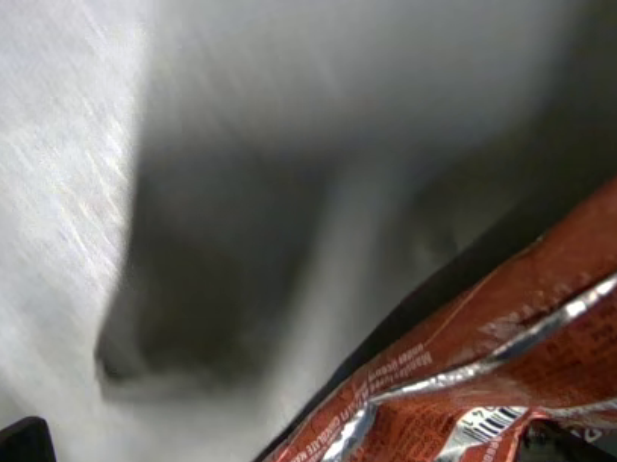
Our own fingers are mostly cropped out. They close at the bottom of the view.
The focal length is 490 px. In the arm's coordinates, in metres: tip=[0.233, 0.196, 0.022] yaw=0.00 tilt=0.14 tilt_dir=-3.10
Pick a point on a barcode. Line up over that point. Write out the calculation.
Barcode: pixel (485, 421)
Going straight down, the gripper lands at: (285, 411)
Gap right in the image ~ 0.038 m
Gap up in the image ~ 0.008 m (measured in the arm's xy plane; from this camera angle, the point appears below the landing spot)
Image right, in the arm's axes = (cos(yaw), sin(yaw)) = (cos(0.00), sin(0.00)) = (1.000, 0.000)
Image up, in the arm's axes = (-sin(yaw), cos(yaw)) = (0.000, 1.000)
Move = gap right * image right + gap up * image up = 0.038 * (1.000, 0.000) + 0.008 * (0.000, 1.000) = (0.038, 0.008) m
Goal = tip + move = (0.233, 0.196) + (0.038, 0.008) = (0.271, 0.204) m
Length of the move = sqrt(0.038**2 + 0.008**2) = 0.039 m
Already lined up (within 0.02 m)? 0.039 >= 0.02, so no
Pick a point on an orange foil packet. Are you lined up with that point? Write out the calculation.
Orange foil packet: pixel (604, 335)
Going straight down, the gripper lands at: (285, 411)
Gap right in the image ~ 0.049 m
Gap up in the image ~ 0.034 m
Image right, in the arm's axes = (cos(yaw), sin(yaw)) = (cos(0.00), sin(0.00)) = (1.000, 0.000)
Image up, in the arm's axes = (-sin(yaw), cos(yaw)) = (0.000, 1.000)
Move = gap right * image right + gap up * image up = 0.049 * (1.000, 0.000) + 0.034 * (0.000, 1.000) = (0.049, 0.034) m
Goal = tip + move = (0.233, 0.196) + (0.049, 0.034) = (0.282, 0.230) m
Length of the move = sqrt(0.049**2 + 0.034**2) = 0.060 m
Lined up (within 0.02 m)? 0.060 >= 0.02, so no
